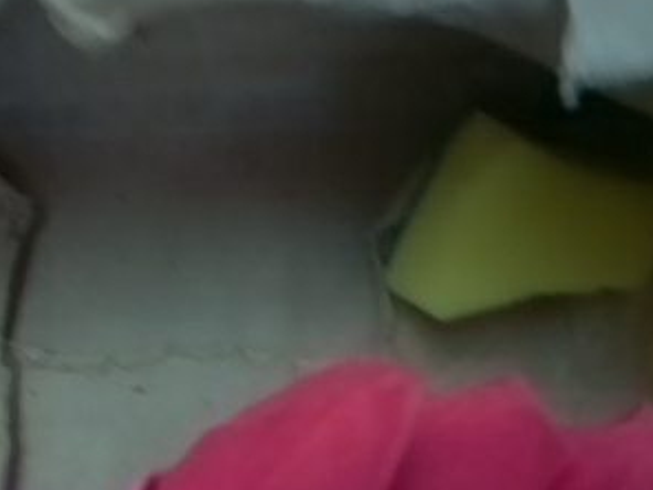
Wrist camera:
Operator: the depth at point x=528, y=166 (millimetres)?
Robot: 169
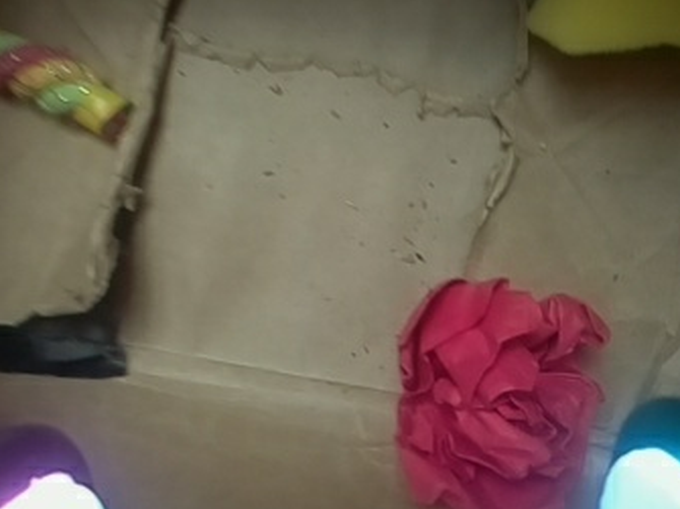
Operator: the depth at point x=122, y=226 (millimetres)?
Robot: 201
